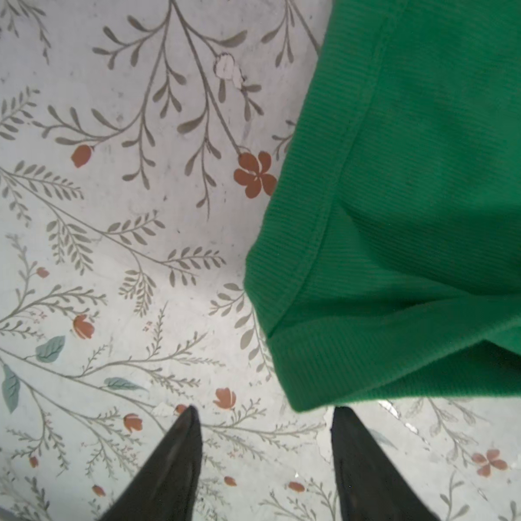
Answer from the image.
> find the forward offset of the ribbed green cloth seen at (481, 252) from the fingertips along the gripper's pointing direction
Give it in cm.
3.9
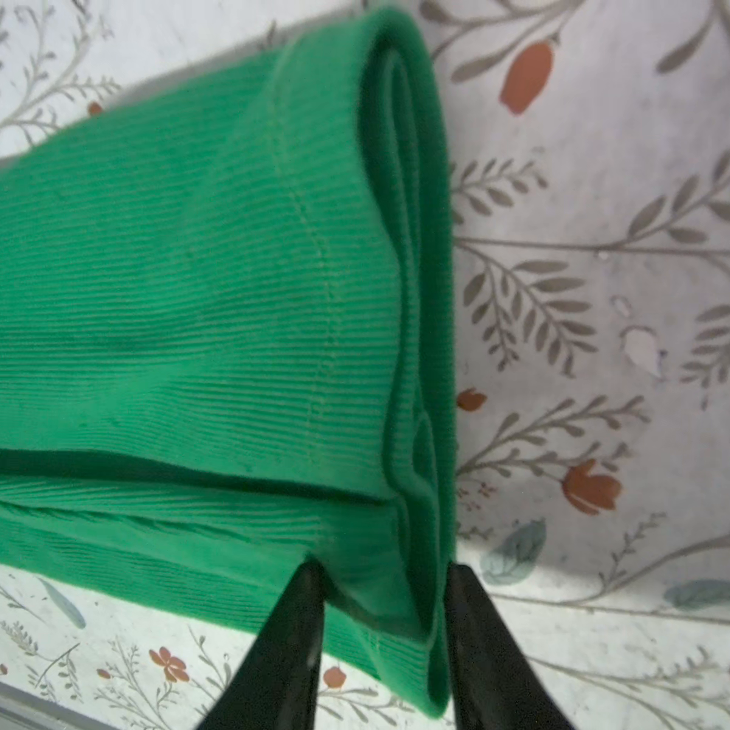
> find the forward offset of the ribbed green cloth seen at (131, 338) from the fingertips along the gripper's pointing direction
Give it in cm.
3.2
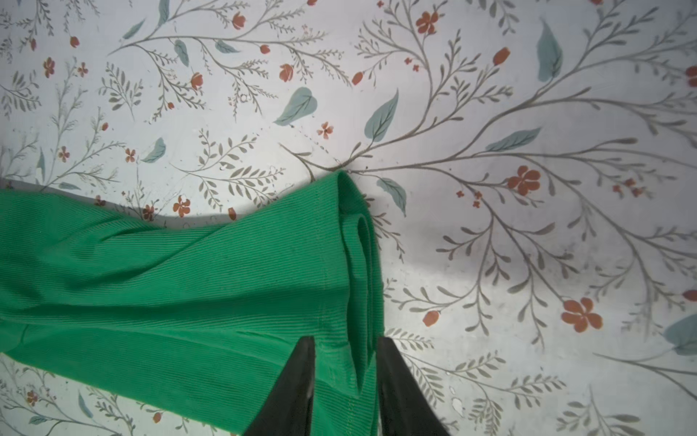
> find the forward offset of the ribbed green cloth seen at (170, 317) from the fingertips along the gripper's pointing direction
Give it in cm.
6.9
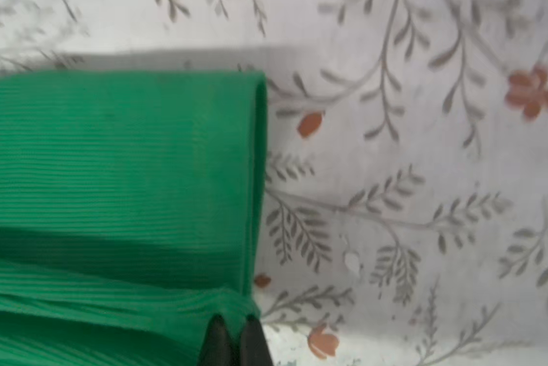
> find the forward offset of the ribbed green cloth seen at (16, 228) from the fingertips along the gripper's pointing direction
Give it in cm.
3.6
